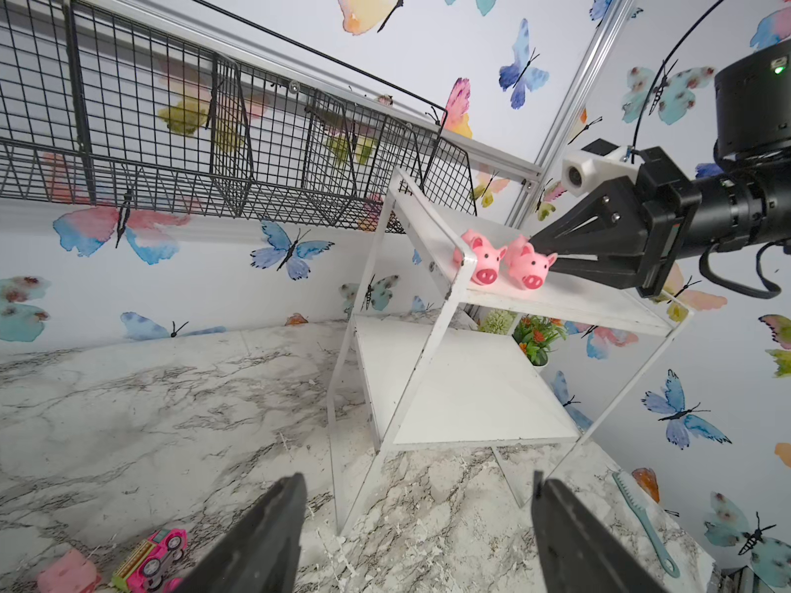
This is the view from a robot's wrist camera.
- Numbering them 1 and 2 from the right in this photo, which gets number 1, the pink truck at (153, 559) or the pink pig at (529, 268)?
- The pink pig
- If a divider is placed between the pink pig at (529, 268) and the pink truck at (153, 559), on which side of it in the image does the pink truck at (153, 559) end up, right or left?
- Left
